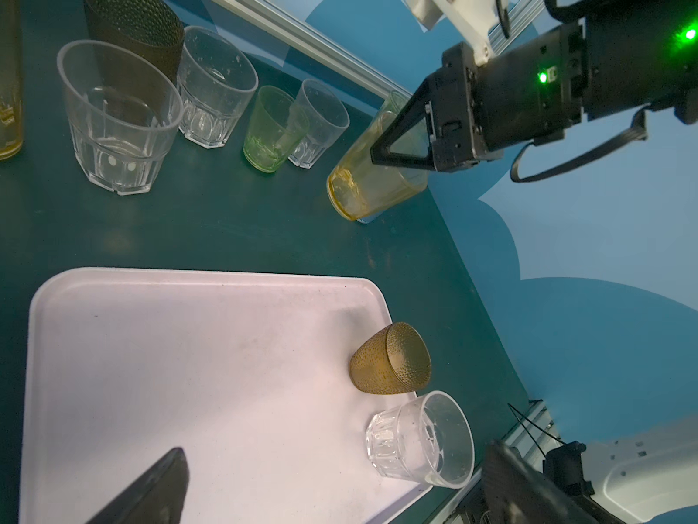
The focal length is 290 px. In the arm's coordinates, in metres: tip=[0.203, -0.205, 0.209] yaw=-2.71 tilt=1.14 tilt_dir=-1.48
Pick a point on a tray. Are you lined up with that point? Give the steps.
Tray: pixel (199, 361)
Where the gripper would land if lowered straight down: (183, 476)
Gap right in the image ≈ -0.008 m, ignoring height (the point only appears right of the landing spot because of the viewpoint)
Gap up in the image ≈ 0.083 m
Image right, in the arm's axes = (cos(yaw), sin(yaw)) = (cos(-2.71), sin(-2.71)) = (-0.908, -0.418)
Image up, in the arm's axes = (-sin(yaw), cos(yaw)) = (0.418, -0.908)
Move = gap right * image right + gap up * image up = -0.008 * (-0.908, -0.418) + 0.083 * (0.418, -0.908) = (0.042, -0.072) m
Target = tip + move = (0.203, -0.205) + (0.042, -0.072) = (0.245, -0.277) m
Distance to move = sqrt(0.042^2 + (-0.072)^2) = 0.083 m
Lined up (within 0.02 m)? 0.083 >= 0.02, so no
